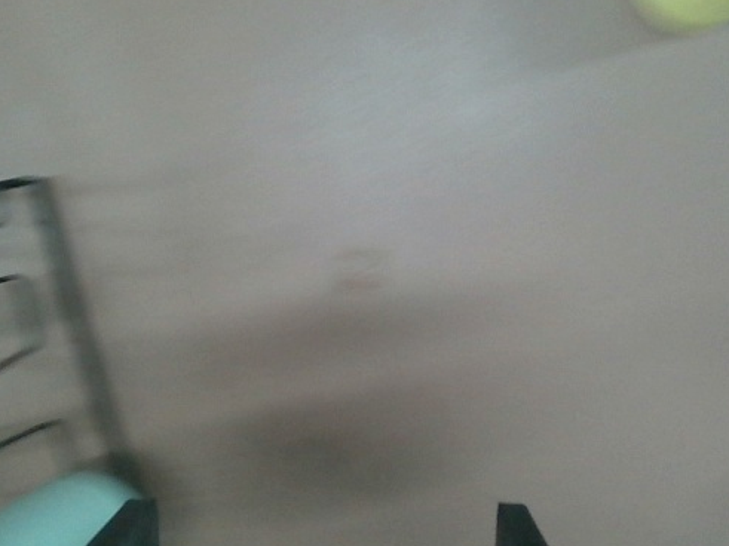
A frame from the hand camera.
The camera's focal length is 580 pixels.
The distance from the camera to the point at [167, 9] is 321 mm.
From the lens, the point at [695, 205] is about 331 mm away.
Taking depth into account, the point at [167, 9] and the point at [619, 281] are 298 mm apart.
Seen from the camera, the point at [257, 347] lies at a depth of 342 mm.
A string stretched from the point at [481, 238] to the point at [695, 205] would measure 125 mm.
